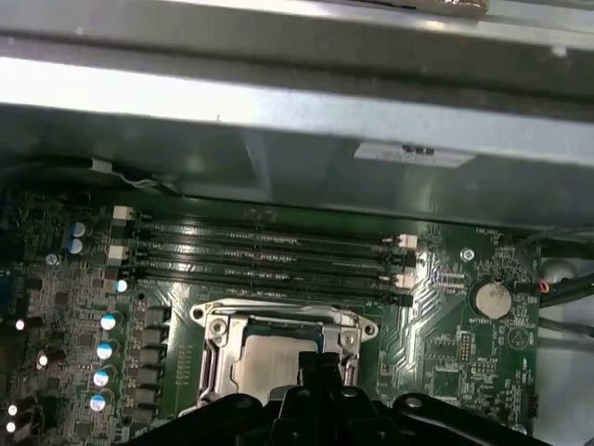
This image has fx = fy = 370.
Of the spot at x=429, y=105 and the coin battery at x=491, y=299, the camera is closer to the spot at x=429, y=105.
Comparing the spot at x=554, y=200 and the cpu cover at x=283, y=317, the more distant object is the cpu cover at x=283, y=317.
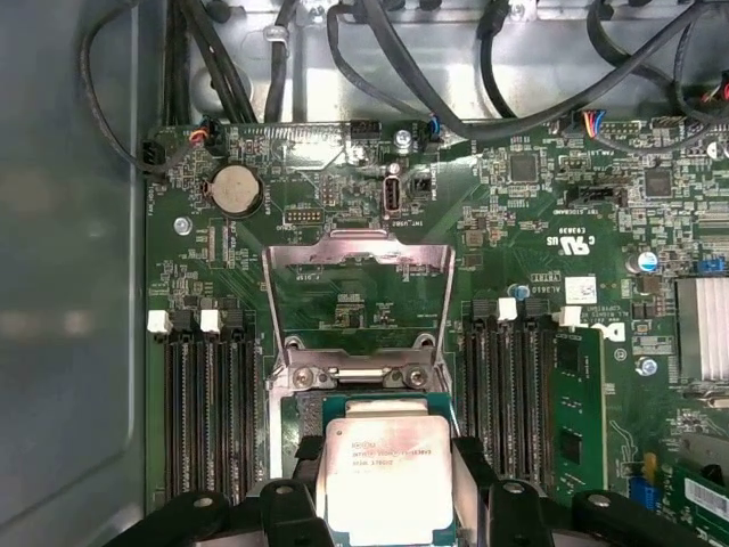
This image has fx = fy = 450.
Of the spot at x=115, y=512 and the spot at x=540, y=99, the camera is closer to the spot at x=115, y=512.
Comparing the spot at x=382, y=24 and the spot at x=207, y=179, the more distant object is the spot at x=207, y=179.
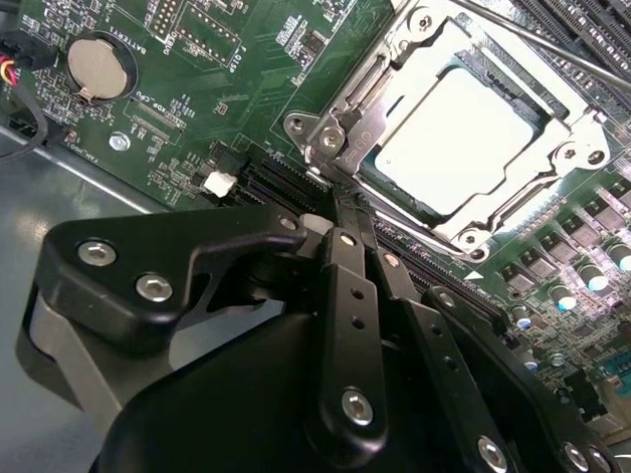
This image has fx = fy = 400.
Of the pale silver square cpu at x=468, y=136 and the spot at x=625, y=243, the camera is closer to the pale silver square cpu at x=468, y=136.
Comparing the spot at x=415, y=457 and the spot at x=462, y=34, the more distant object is the spot at x=462, y=34.
